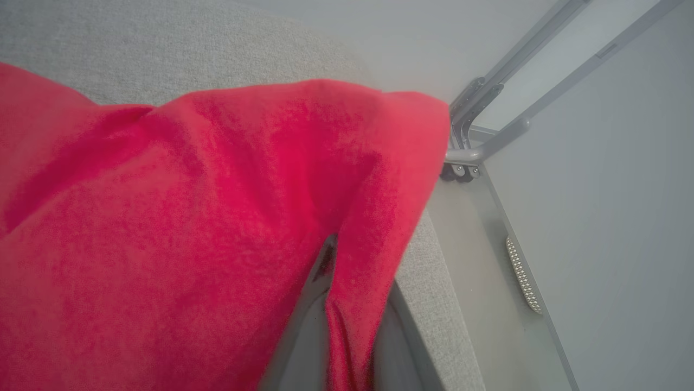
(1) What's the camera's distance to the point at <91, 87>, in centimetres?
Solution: 14.2 cm or so.
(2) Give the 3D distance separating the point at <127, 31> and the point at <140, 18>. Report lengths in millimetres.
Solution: About 21 mm.
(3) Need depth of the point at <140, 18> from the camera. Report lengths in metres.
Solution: Estimated at 0.184 m.
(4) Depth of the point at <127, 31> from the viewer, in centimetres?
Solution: Close to 17.2 cm.
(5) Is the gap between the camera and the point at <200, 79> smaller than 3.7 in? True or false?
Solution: false
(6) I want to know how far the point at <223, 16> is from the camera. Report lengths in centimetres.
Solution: Close to 22.2 cm.
